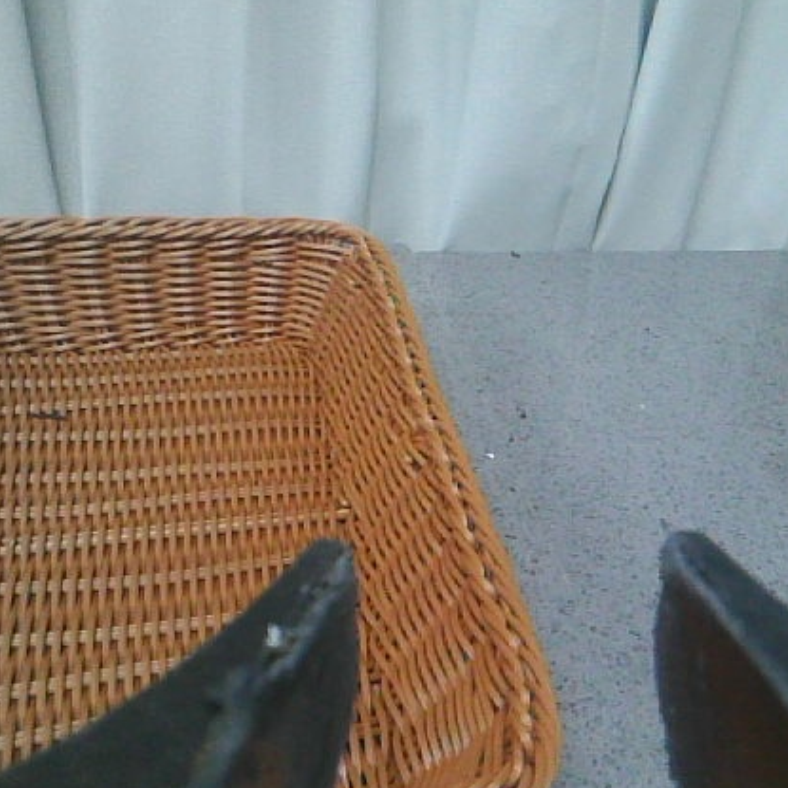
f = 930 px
(1) How far should the hand move laterally to line up with the brown wicker basket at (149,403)? I need it in centimeters. Tell me briefly.
Solution: 16.0 centimetres to the left, more or less.
(2) Tell me how much farther the gripper must advance to line up with the brown wicker basket. I need it in centimeters. Tell me briefly.
Solution: Roughly 30.6 centimetres.
